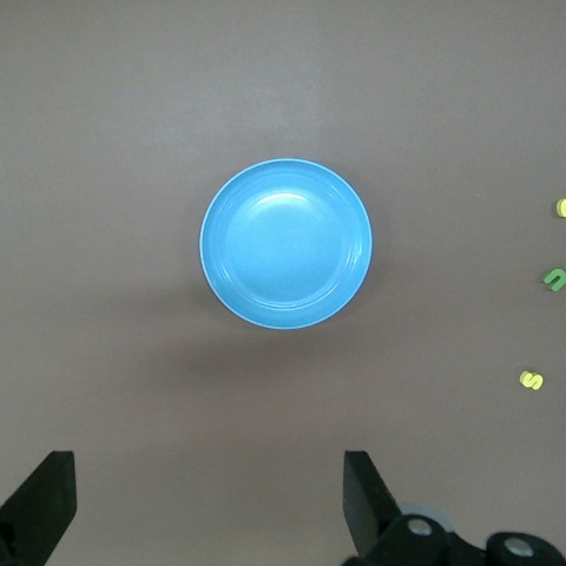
**Question:** Looking through the wrist camera, do I go up or down to face the blue plate @ (287, 230) head-on?
Options: up | down
**Answer:** up

**Question:** would 20 cm of forward travel leave the gripper short of the blue plate @ (287, 230)
Options: Yes | No
**Answer:** Yes

**Question:** Which way to the blue plate @ (287, 230) from the tool tip, left or right?
Options: left | right
**Answer:** right

